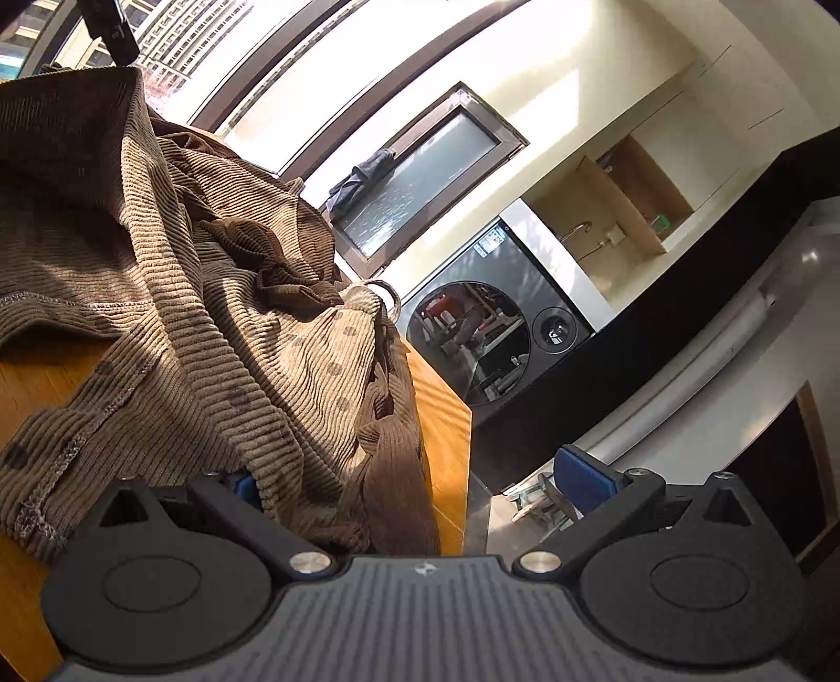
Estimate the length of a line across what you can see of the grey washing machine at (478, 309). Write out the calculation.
True span ≈ 59.9 cm
Edge pixels: (443, 265), (534, 379)
Apparent span = √((534 - 443)² + (379 - 265)²) = 146 px
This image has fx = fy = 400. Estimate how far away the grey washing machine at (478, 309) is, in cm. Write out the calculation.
Depth = focal length · true span / apparent span = 400 · 59.9 / 146 = 164.1 cm
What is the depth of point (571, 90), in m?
1.363
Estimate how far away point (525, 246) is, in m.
1.531
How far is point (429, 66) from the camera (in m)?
1.469
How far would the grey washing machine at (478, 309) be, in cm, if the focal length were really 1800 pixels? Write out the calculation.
Depth = focal length · true span / apparent span = 1800 · 59.9 / 146 = 738.5 cm
